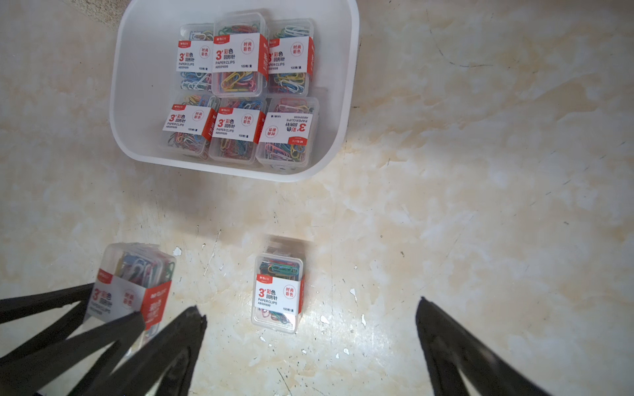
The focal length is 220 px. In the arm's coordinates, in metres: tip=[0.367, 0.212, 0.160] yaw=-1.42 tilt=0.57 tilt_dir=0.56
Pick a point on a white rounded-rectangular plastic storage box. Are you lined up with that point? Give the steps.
White rounded-rectangular plastic storage box: at (142, 94)
Spot straight below the gripper: (346, 252)
Gap right in the picture ≈ -0.230 m
Gap up in the picture ≈ 0.164 m
Picture right, in the arm's axes = (cos(yaw), sin(yaw)) = (cos(-1.42), sin(-1.42)) = (0.150, -0.989)
Picture up, in the arm's axes = (-sin(yaw), cos(yaw)) = (0.989, 0.150)
Move = gap right × picture right + gap up × picture up = -0.230 × (0.150, -0.989) + 0.164 × (0.989, 0.150) = (0.128, 0.252) m
Goal = tip + move = (0.367, 0.212) + (0.128, 0.252) = (0.495, 0.464) m
Length of the move = √(0.128² + 0.252²) = 0.283 m
Lined up (within 0.02 m)? 0.283 ≥ 0.02, so no
